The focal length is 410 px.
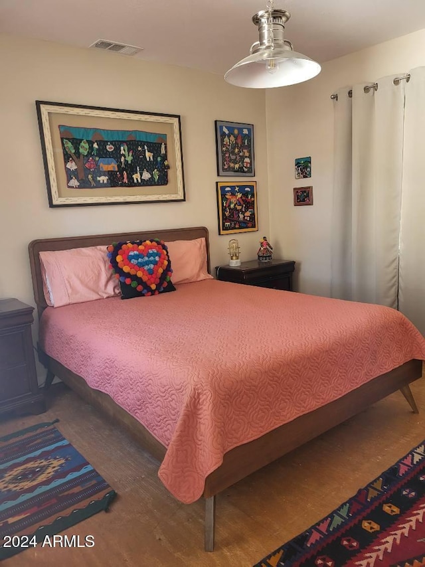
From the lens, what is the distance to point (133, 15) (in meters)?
2.61

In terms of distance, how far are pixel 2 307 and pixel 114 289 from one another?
0.77m

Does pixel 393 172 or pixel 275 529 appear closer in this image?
pixel 275 529

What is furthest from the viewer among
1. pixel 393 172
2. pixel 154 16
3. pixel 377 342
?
pixel 393 172

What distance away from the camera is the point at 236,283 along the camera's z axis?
11.6ft

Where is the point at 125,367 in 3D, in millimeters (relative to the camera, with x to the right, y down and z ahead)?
(-402, 390, 1919)

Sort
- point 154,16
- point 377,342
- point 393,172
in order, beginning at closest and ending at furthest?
point 377,342, point 154,16, point 393,172

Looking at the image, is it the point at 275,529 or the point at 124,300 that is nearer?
the point at 275,529

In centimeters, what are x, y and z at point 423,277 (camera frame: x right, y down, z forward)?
(167, -4, 328)

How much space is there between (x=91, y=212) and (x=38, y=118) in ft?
2.46

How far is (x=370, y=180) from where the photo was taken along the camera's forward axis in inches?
138

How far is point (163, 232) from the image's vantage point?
3617 mm

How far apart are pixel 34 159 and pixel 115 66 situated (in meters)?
1.01

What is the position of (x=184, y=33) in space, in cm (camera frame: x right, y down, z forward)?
(-20, -178, 294)

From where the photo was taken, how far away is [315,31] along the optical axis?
3041 millimetres

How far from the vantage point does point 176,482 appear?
61.1 inches

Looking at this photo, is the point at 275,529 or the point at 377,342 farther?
the point at 377,342

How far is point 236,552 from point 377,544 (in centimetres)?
54

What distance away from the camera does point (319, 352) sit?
76.2 inches

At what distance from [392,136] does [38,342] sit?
125 inches

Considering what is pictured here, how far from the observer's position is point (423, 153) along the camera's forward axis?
10.4 feet

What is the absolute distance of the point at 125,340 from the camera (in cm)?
209

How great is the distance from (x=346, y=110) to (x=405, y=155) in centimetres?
69
